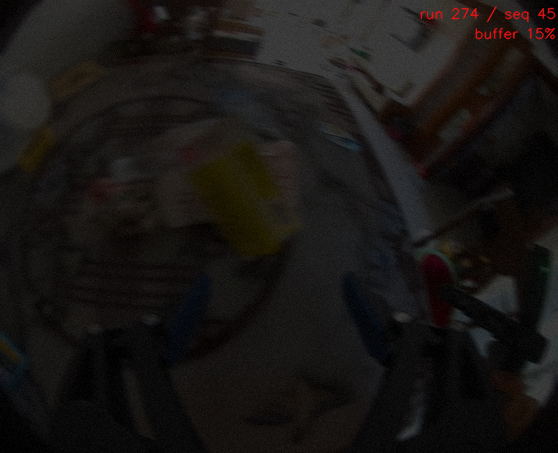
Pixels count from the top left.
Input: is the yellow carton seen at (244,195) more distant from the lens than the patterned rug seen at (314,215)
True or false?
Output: false
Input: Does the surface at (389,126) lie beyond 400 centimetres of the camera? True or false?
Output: false
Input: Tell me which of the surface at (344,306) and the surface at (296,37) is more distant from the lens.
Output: The surface at (296,37) lies farther out.
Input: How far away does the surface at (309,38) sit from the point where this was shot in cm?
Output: The surface at (309,38) sits about 321.2 centimetres away.
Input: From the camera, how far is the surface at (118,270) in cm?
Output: 18.2 centimetres, roughly.
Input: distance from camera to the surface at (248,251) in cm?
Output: Roughly 21.7 centimetres.
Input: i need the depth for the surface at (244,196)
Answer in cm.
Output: Depth: 19.8 centimetres.
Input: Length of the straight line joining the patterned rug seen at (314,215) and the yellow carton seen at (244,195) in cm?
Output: 12.8 centimetres
